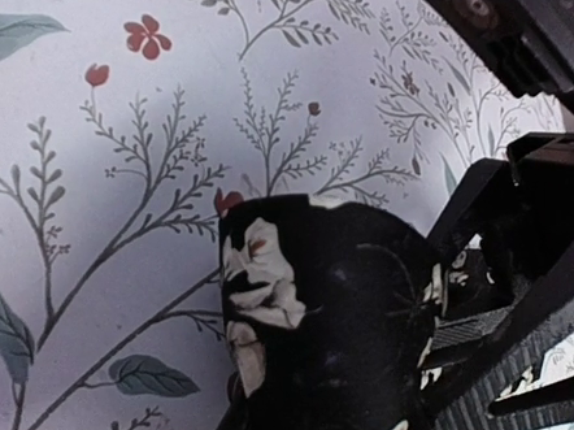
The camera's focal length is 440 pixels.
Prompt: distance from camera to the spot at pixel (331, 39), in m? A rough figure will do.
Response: Roughly 0.19 m

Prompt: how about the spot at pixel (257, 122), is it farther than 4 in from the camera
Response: Yes

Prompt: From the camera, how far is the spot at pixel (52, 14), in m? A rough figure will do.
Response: Roughly 0.11 m

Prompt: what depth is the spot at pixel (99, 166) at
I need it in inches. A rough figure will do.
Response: Roughly 4 in

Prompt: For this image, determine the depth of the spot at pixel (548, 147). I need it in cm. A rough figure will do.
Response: Roughly 13 cm

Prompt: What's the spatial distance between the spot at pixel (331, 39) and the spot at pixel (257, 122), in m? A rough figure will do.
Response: Roughly 0.07 m

